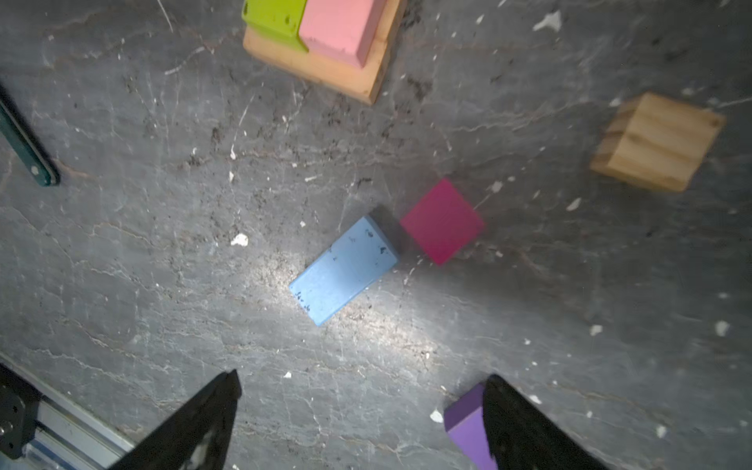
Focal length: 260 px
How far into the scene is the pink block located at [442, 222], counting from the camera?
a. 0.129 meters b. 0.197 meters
a
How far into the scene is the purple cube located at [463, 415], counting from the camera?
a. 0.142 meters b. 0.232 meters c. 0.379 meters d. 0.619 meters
a
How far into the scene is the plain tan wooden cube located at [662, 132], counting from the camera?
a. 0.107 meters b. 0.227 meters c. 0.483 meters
a
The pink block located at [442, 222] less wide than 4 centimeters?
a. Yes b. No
a
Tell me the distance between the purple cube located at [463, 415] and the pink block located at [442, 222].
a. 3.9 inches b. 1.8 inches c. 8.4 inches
a
